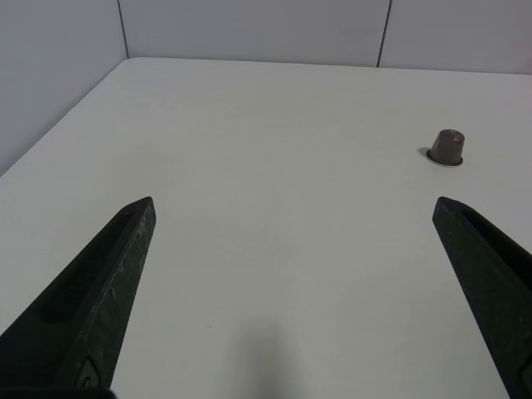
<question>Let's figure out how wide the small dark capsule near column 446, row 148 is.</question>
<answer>Roughly 2.8 cm</answer>
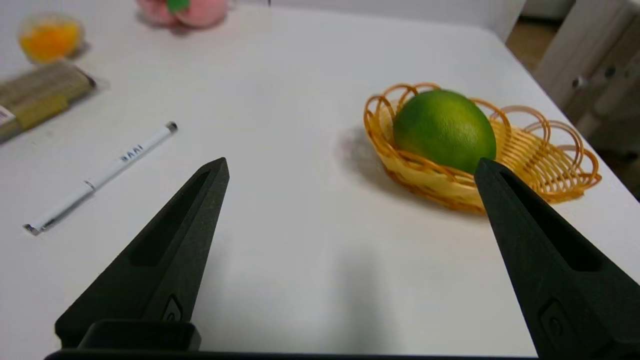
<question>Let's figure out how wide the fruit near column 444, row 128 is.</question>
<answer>Roughly 5.6 cm</answer>
